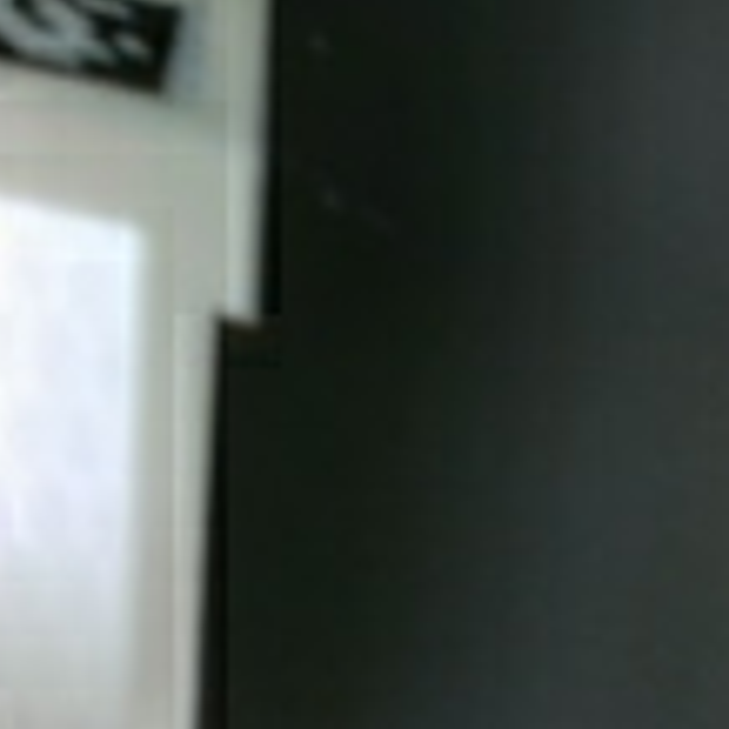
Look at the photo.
Q: Is the spot at pixel (10, 137) more than 18 centimeters from where the picture was taken? (Y/N)
A: N
Q: More than 7.2 centimeters between the camera and the spot at pixel (297, 538)? (Y/N)
A: Y
Q: Give the depth of the spot at pixel (351, 725) relative to the camera. Use centimeters. Digits only.
A: 14.1
Q: How far is the spot at pixel (217, 464) from where the picture was taken? Use centimeters. Digits only.
A: 13.2
Q: What's the depth of the spot at pixel (264, 324) in this frame? Use centimeters. Digits only.
A: 12.8
Q: Estimate depth: the spot at pixel (531, 605). Use centimeters. Digits only.
A: 13.9
